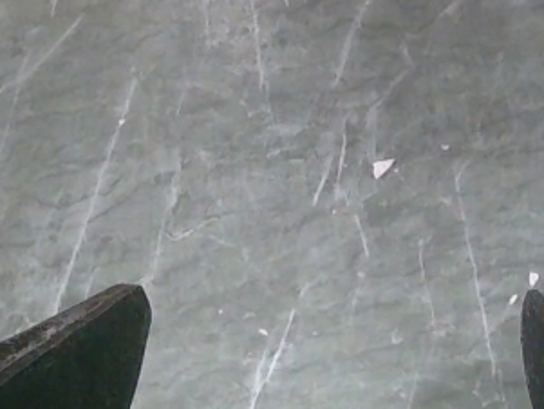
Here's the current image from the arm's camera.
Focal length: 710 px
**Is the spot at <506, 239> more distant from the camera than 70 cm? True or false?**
false

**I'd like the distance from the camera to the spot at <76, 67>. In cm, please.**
34.9 cm

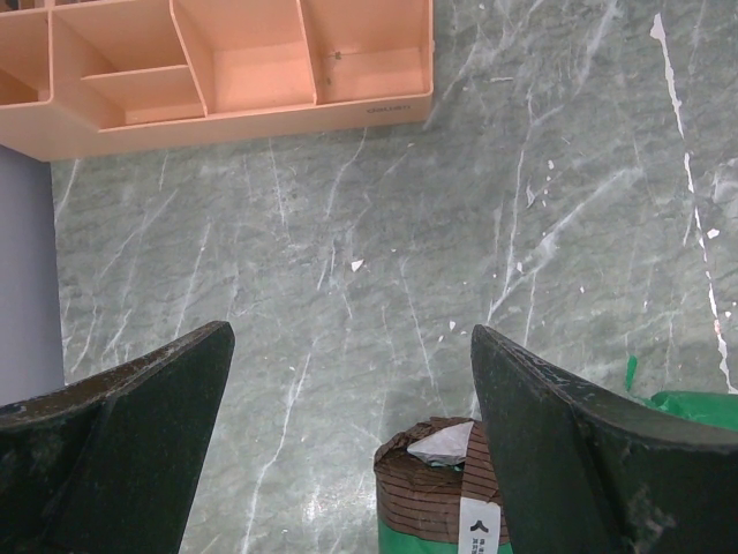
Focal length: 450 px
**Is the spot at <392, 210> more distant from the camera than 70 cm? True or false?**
false

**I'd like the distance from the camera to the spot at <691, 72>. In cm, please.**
34.4 cm

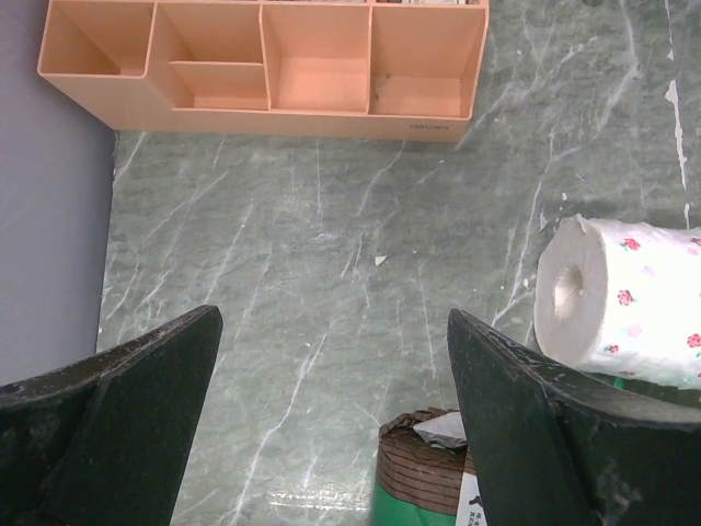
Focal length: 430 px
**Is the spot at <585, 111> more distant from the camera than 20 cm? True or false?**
true

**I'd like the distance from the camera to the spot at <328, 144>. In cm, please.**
38.5 cm

